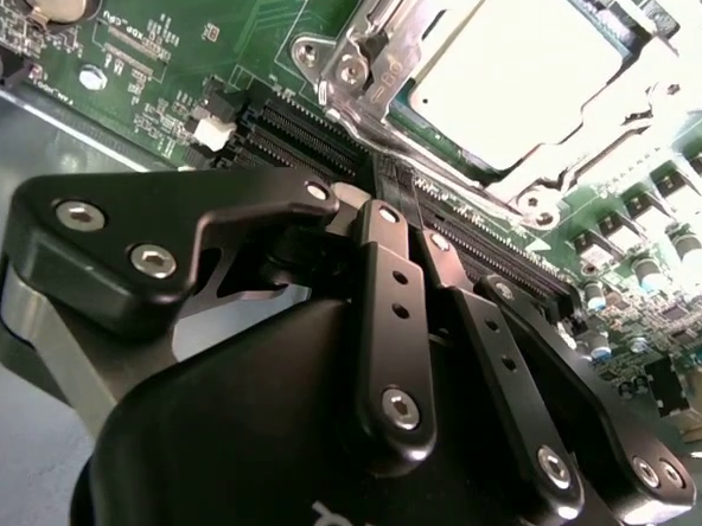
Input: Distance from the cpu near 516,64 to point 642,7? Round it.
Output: 3 centimetres
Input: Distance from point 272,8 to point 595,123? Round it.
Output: 9 centimetres
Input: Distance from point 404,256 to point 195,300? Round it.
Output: 5 centimetres
